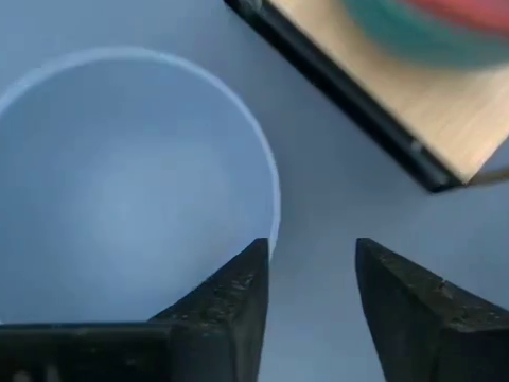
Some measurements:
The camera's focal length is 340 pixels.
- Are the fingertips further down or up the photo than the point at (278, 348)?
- In the photo, the fingertips appear further up.
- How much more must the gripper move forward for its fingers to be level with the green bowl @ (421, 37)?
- Approximately 6.8 centimeters.
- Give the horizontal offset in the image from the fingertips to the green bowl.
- Just about 5.1 centimeters to the right.
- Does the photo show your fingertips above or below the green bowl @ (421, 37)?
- The fingertips appear below the green bowl @ (421, 37) in the photo.
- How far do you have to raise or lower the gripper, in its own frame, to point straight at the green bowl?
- The green bowl is 6.9 centimeters up.
